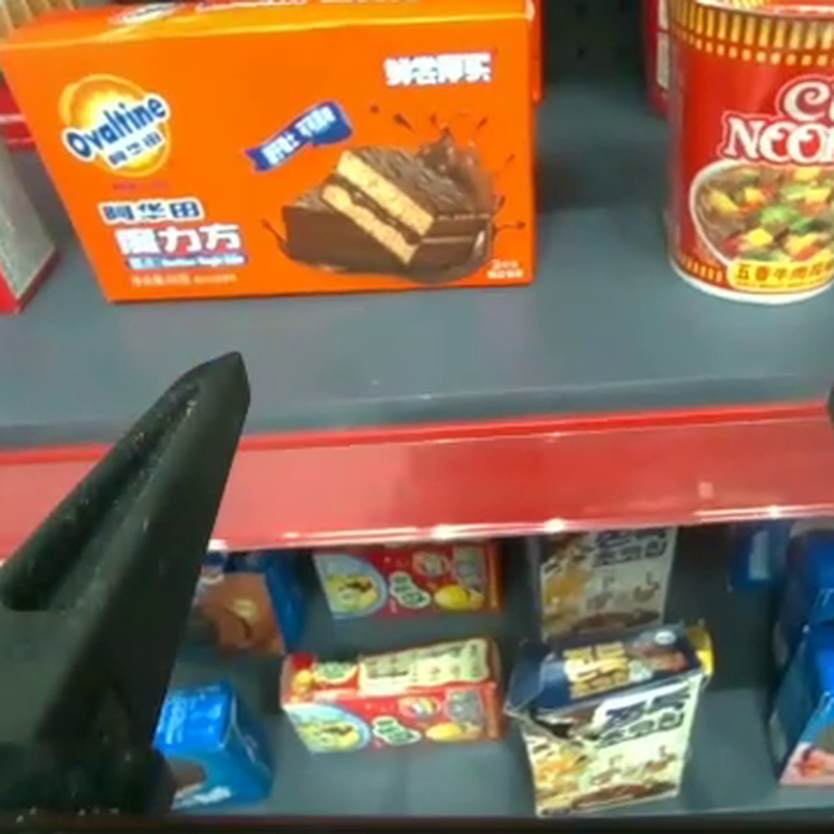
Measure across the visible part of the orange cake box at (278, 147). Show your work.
Real size ≈ 16.2 cm
Endpoints: (43, 155), (532, 139)
Size in the image = √((532 - 43)² + (155 - 139)²) = 489 px
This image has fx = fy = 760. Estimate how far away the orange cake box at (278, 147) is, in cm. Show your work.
Depth = focal length × real size / size in the image = 760 × 16.2 / 489 = 25.2 cm
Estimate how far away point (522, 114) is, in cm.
24.1
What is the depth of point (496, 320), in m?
0.271
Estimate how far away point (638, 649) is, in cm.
44.8
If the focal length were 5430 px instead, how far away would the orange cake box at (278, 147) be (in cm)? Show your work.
Depth = focal length × real size / size in the image = 5430 × 16.2 / 489 = 179.9 cm
